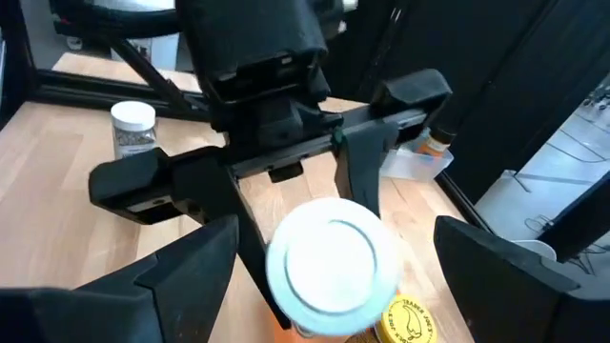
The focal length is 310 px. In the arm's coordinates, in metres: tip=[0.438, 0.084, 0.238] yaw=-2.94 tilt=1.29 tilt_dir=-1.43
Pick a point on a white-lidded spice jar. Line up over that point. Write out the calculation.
White-lidded spice jar: pixel (134, 118)
Where the gripper would land: (337, 225)
Error right in the picture ≈ -0.181 m
Error up in the picture ≈ 0.233 m
Picture right, in the arm's axes = (cos(yaw), sin(yaw)) = (cos(-2.94), sin(-2.94)) = (-0.980, -0.200)
Picture up, in the arm's axes = (-sin(yaw), cos(yaw)) = (0.200, -0.980)
Move = error right × picture right + error up × picture up = -0.181 × (-0.980, -0.200) + 0.233 × (0.200, -0.980) = (0.224, -0.192) m
New position = tip + move = (0.438, 0.084) + (0.224, -0.192) = (0.662, -0.108) m
Distance to move = √(0.224² + (-0.192)²) = 0.295 m
Lined up to begin with (within 0.02 m)? 0.295 ≥ 0.02, so no
